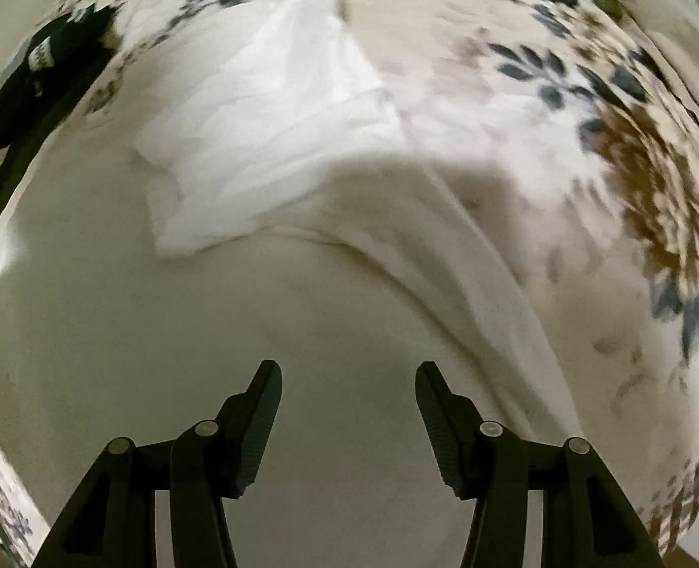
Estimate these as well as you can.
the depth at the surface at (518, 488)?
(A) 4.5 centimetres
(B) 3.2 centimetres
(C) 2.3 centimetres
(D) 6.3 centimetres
A
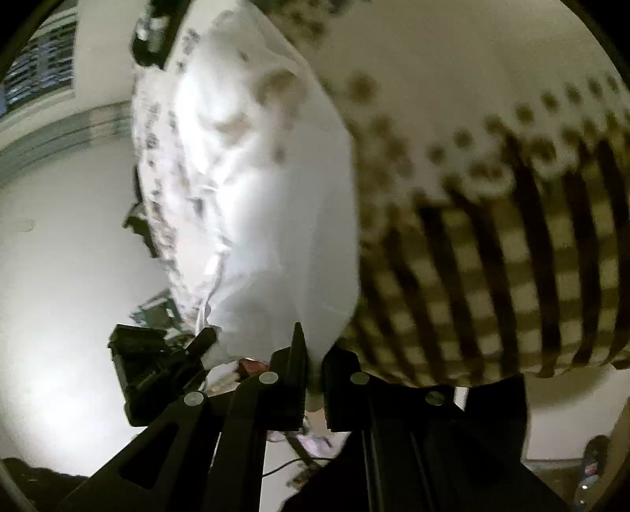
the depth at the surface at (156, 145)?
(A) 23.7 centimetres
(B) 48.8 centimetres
B
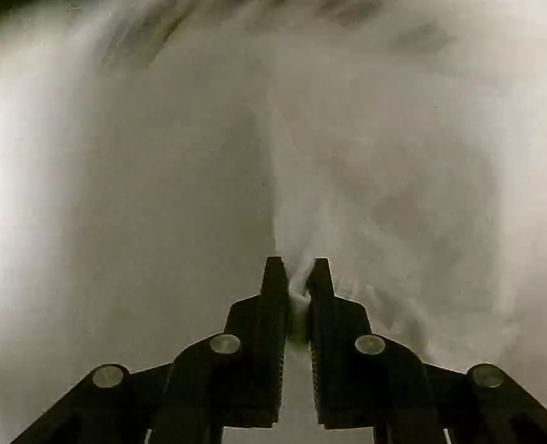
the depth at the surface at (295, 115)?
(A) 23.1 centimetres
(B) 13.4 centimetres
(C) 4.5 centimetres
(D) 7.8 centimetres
B
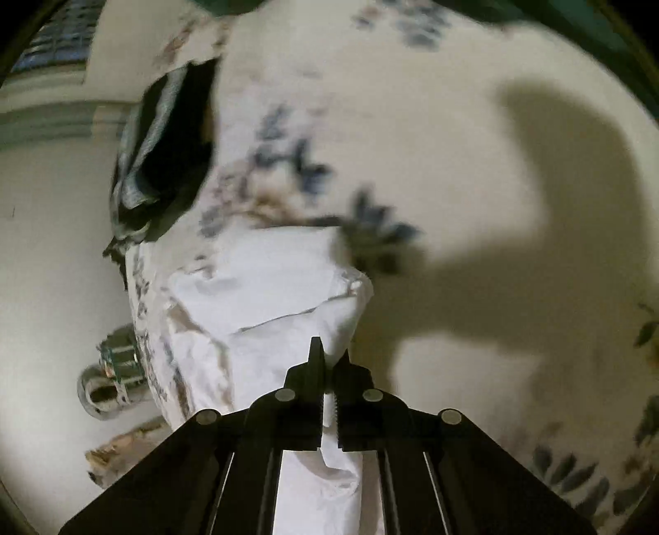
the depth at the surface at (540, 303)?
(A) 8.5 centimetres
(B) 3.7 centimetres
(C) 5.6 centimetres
A
